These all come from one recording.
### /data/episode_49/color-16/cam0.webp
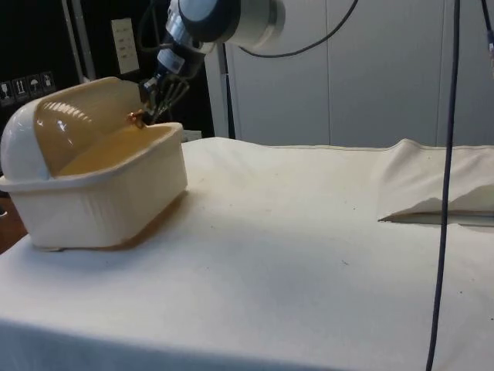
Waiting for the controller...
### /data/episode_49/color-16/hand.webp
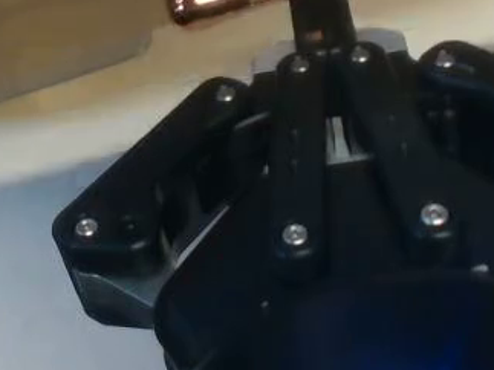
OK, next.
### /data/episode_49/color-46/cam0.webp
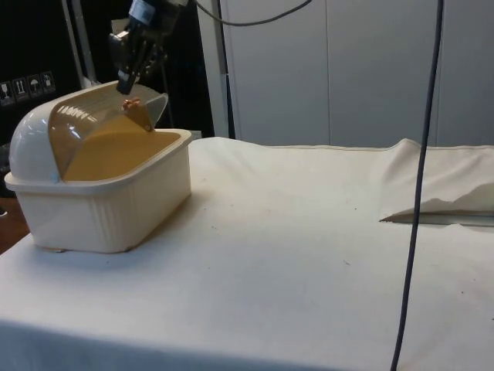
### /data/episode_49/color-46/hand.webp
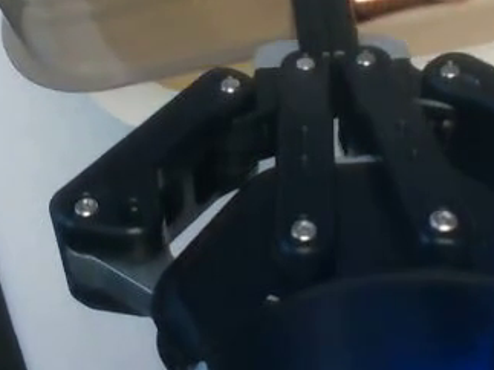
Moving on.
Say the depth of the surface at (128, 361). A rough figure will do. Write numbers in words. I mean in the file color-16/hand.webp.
Forty-nine centimetres
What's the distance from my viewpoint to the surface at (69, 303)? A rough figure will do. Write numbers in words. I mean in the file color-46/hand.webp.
Sixty-three centimetres
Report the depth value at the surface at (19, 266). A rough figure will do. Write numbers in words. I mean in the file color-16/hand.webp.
Fifty centimetres
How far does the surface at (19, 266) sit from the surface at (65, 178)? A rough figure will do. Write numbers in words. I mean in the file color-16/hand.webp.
Six centimetres
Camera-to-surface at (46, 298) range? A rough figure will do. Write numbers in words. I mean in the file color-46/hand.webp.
Sixty-three centimetres
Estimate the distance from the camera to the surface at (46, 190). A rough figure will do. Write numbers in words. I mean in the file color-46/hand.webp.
Sixty-one centimetres
